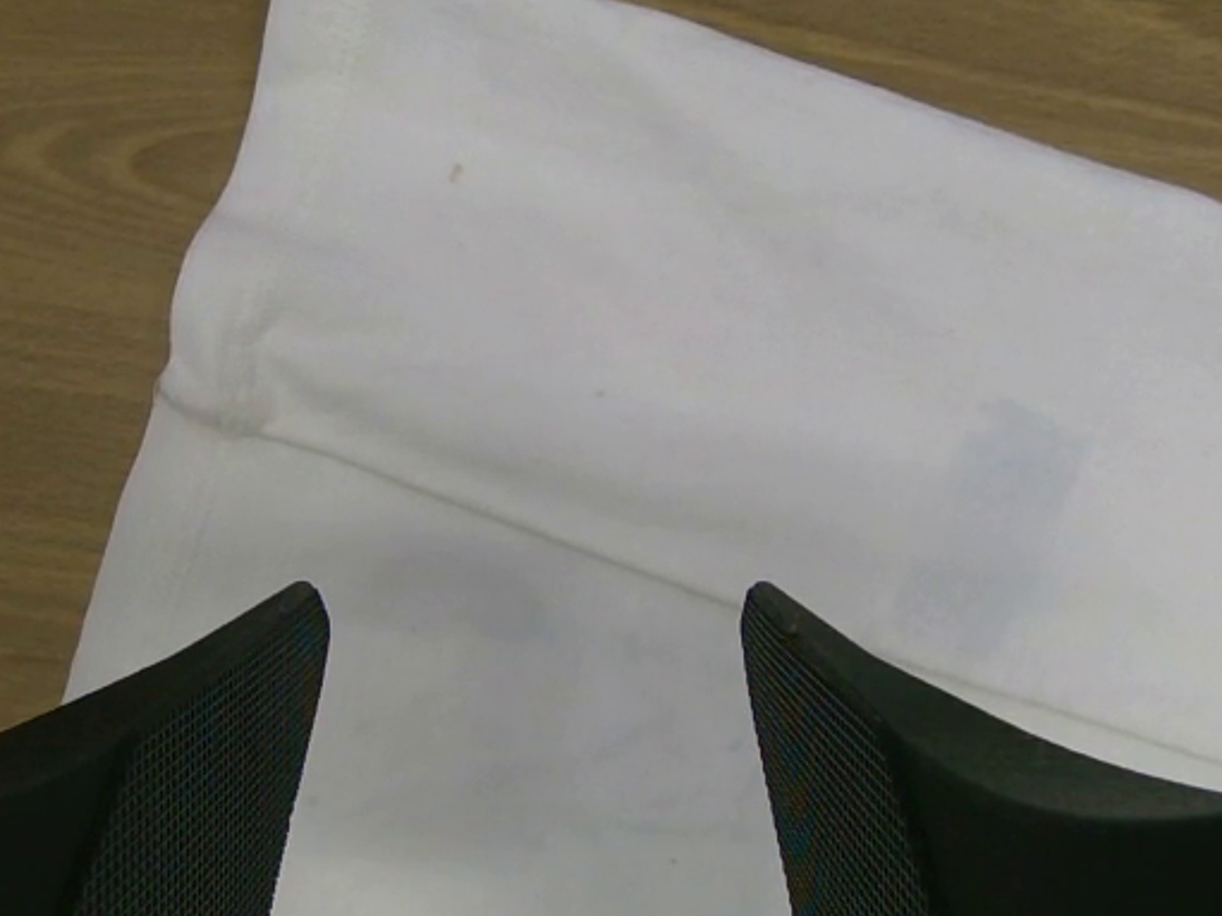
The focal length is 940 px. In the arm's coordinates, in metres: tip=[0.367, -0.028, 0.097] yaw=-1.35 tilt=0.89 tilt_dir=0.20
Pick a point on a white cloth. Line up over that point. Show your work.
White cloth: at (596, 319)
Going straight down, the gripper lands at: (535, 568)
Offset right in the picture ≈ 0.014 m
Offset up in the picture ≈ 0.059 m
Picture right, in the arm's axes = (cos(yaw), sin(yaw)) = (cos(-1.35), sin(-1.35)) = (0.219, -0.976)
Picture up, in the arm's axes = (-sin(yaw), cos(yaw)) = (0.976, 0.219)
Move = offset right × picture right + offset up × picture up = 0.014 × (0.219, -0.976) + 0.059 × (0.976, 0.219) = (0.061, -0.001) m
Goal = tip + move = (0.367, -0.028) + (0.061, -0.001) = (0.428, -0.029) m
Length of the move = √(0.061² + (-0.001)²) = 0.061 m
Lined up before moving (within 0.02 m)? 0.061 ≥ 0.02, so no
